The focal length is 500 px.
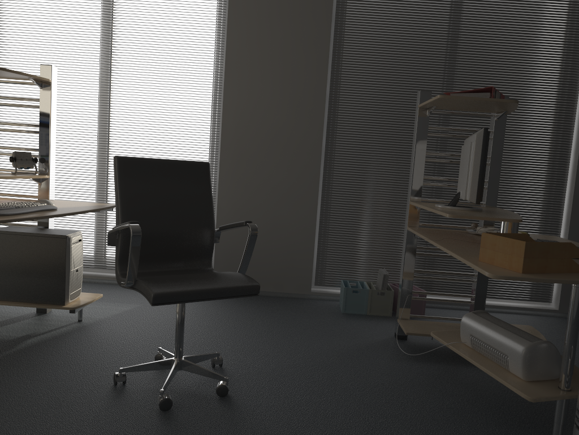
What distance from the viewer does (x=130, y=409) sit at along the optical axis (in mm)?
2103

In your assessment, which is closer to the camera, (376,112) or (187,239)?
(187,239)

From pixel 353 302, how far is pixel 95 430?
2169 mm

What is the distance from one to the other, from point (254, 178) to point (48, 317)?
1759 mm

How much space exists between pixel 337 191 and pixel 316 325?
45.8 inches

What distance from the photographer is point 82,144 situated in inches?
159

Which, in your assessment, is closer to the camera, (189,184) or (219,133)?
(189,184)

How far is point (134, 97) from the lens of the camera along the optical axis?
398 cm

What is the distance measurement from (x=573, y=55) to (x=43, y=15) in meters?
4.15

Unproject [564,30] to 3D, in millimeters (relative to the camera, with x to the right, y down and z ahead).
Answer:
(2131, -1443, 3885)

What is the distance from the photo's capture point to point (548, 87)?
3.93 meters

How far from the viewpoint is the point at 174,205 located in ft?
8.14

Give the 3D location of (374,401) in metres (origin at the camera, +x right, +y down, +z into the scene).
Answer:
(0.39, 0.85, 2.33)

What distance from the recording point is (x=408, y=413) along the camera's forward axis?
2235 millimetres

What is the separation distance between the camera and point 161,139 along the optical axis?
4.14 metres

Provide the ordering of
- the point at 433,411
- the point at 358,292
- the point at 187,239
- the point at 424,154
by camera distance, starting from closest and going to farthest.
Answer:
the point at 433,411 < the point at 187,239 < the point at 424,154 < the point at 358,292

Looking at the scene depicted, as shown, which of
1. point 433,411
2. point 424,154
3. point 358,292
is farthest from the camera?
point 358,292

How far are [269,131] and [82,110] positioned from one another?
1572 millimetres

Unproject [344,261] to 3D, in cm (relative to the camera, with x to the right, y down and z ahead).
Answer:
(45, 36, 410)

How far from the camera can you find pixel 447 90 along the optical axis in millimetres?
3949

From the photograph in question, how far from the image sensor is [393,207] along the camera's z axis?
4.05 meters

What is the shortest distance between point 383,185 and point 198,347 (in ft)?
6.58

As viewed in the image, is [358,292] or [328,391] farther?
[358,292]
